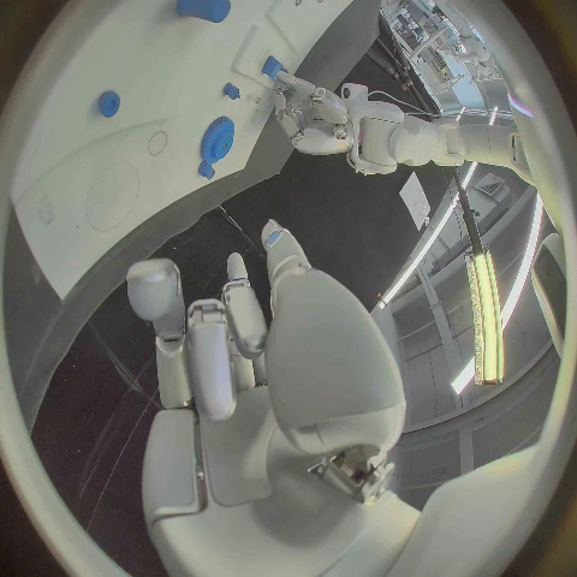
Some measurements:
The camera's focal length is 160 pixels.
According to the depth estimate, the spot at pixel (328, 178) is 84.6 cm from the camera.
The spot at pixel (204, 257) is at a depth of 78.6 cm.
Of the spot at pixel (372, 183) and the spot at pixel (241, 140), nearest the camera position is the spot at pixel (241, 140).
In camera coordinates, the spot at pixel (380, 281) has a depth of 101.5 cm.
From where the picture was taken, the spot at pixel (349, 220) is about 91.9 cm away.
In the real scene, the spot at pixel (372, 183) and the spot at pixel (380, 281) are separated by 53.3 cm, point to point.
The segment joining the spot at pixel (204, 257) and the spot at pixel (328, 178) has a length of 78.2 cm.
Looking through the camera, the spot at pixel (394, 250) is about 93.3 cm away.
